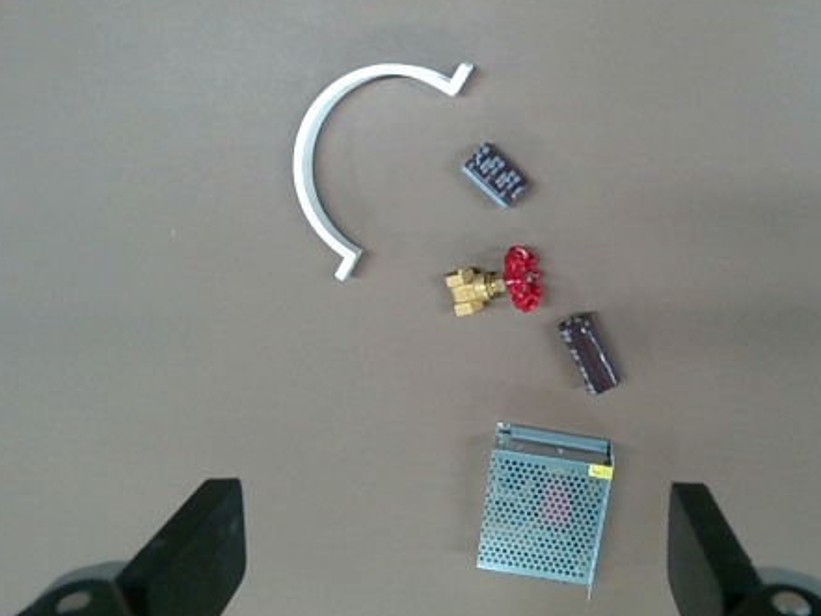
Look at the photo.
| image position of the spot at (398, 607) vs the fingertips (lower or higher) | Lower. |
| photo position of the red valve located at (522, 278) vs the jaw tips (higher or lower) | Higher. |
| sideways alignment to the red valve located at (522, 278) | 0.026 m right. |
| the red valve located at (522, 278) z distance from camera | 0.556 m. |
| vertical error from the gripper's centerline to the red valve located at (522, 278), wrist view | 0.006 m up. |
